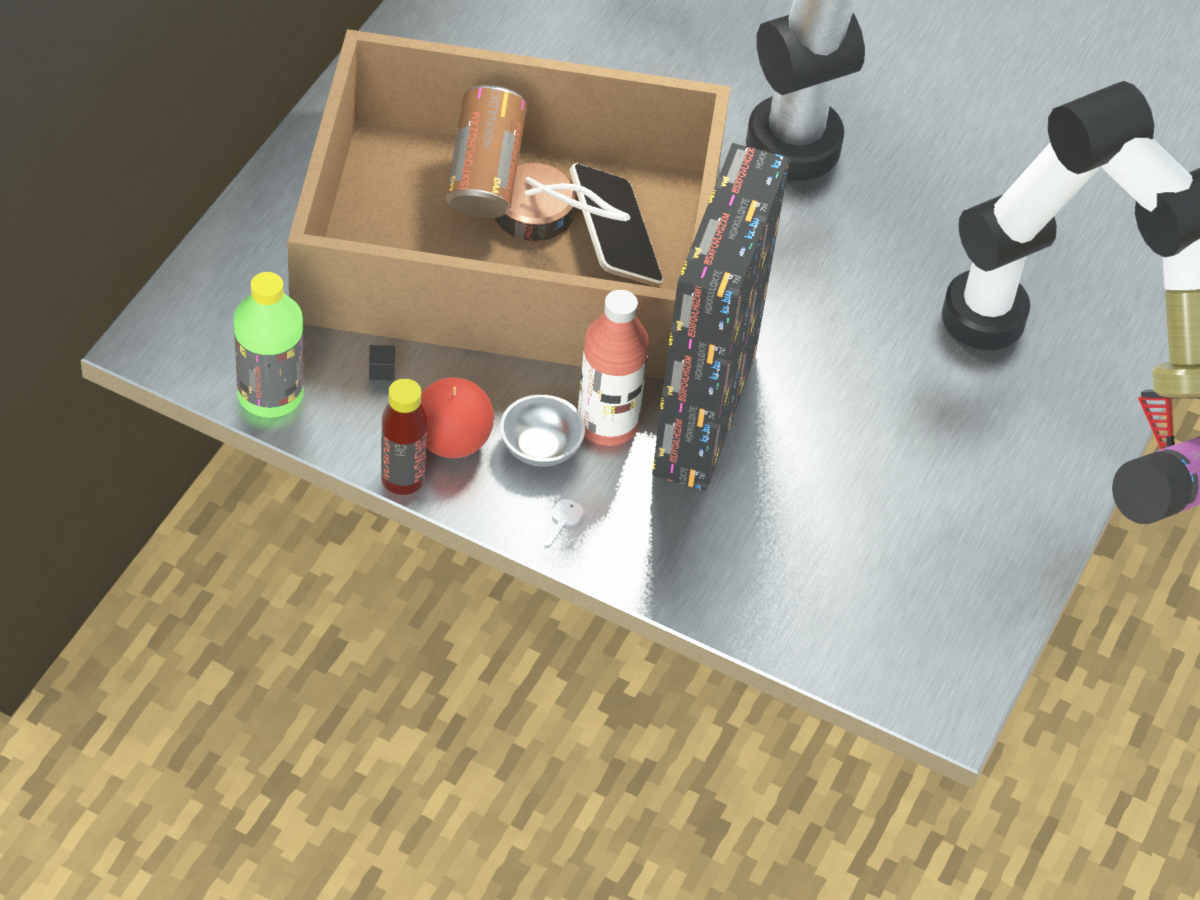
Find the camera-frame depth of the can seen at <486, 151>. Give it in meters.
2.92
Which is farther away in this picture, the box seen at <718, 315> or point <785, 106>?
point <785, 106>
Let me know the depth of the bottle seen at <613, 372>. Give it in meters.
2.74
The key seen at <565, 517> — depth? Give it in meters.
2.77
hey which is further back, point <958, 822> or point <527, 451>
point <958, 822>
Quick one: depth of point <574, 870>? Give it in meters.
3.41
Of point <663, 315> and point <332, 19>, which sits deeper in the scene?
point <332, 19>
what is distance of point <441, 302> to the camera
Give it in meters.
2.85
